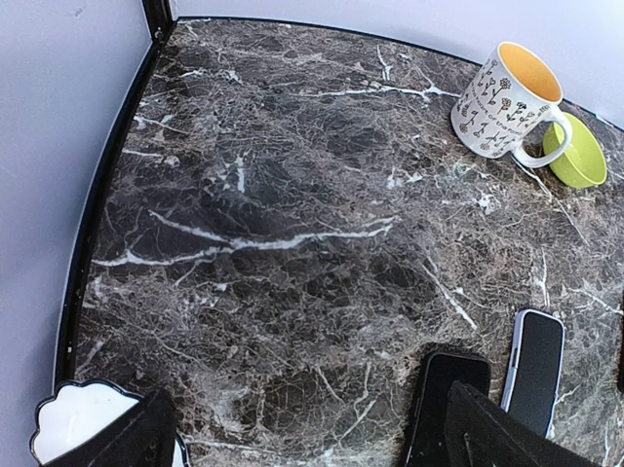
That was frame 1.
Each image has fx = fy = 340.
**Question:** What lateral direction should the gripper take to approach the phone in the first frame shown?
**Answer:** right

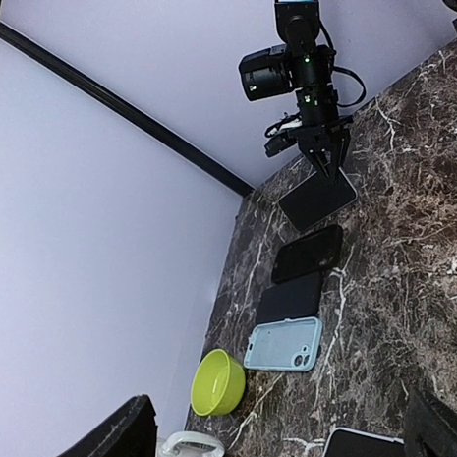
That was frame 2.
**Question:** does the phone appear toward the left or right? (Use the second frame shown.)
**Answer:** right

